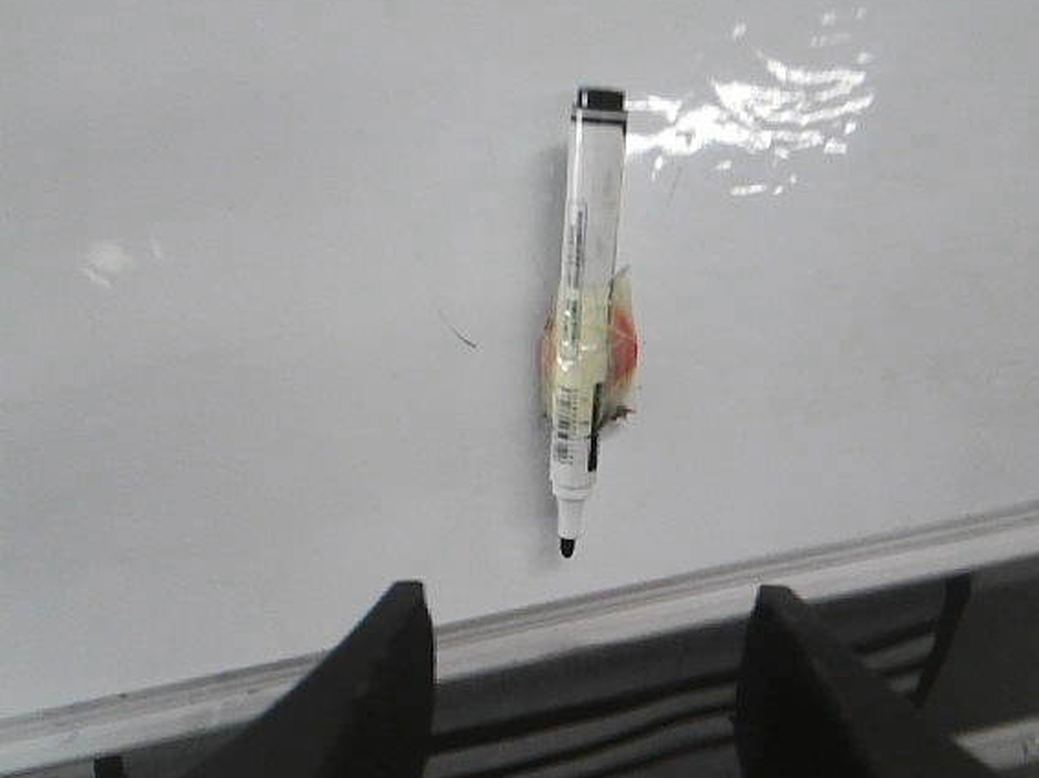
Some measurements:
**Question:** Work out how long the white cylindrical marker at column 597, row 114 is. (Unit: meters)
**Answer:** I make the white cylindrical marker at column 597, row 114 about 0.144 meters.

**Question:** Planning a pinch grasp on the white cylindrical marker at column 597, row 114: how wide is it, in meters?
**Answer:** Looks like 0.015 meters.

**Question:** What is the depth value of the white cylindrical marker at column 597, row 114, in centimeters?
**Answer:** Around 23.8 centimeters.

